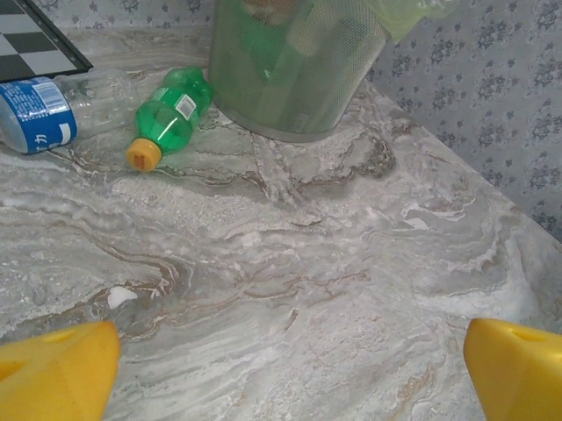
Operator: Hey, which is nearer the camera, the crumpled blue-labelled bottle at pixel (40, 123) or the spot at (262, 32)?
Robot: The crumpled blue-labelled bottle at pixel (40, 123), by the look of it.
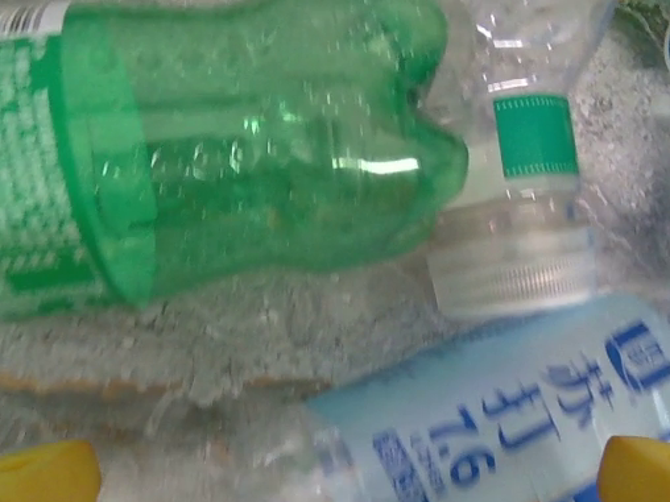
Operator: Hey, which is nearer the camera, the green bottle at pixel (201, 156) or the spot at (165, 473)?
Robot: The green bottle at pixel (201, 156), by the look of it.
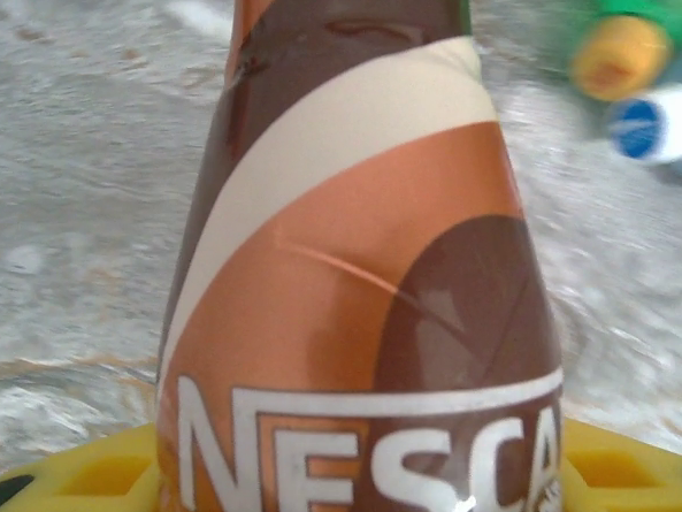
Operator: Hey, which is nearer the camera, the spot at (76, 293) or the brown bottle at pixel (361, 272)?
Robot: The brown bottle at pixel (361, 272), by the look of it.
